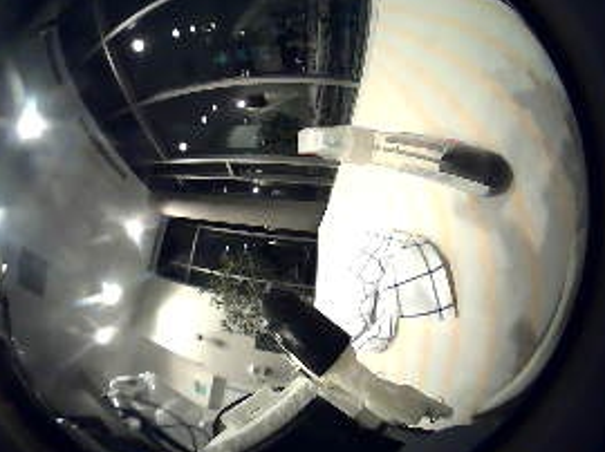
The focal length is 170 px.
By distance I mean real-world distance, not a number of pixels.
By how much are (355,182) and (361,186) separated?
3.76 inches

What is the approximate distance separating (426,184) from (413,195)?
0.05 metres

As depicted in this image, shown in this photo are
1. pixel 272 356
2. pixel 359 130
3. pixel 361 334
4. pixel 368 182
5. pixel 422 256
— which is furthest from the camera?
pixel 272 356

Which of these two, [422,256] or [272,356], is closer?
[422,256]

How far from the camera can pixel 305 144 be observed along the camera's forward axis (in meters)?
0.12

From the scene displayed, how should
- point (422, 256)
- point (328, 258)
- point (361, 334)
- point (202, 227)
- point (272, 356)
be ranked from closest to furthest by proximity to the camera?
point (422, 256)
point (361, 334)
point (328, 258)
point (272, 356)
point (202, 227)

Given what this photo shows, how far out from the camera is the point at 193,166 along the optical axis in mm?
2974

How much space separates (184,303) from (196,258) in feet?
4.17

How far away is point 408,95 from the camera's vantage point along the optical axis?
285mm

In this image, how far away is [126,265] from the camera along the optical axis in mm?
2535

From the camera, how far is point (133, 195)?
2576 mm

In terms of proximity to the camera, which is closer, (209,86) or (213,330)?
(209,86)

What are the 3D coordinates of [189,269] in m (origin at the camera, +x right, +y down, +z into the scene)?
(-2.852, 1.206, 3.764)

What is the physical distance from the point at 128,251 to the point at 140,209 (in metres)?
1.04

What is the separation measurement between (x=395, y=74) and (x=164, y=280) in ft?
16.35

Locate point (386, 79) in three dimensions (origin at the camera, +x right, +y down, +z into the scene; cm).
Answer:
(26.7, -41.5, 36.5)

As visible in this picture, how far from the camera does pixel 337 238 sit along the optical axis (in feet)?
3.14

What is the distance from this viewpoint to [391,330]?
0.31 m

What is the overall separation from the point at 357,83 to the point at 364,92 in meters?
1.38

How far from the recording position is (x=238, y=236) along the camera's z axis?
4316mm

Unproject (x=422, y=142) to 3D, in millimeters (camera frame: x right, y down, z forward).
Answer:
(104, -67, 119)

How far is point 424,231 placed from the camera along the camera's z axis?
0.28 meters

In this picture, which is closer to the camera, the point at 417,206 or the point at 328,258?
the point at 417,206
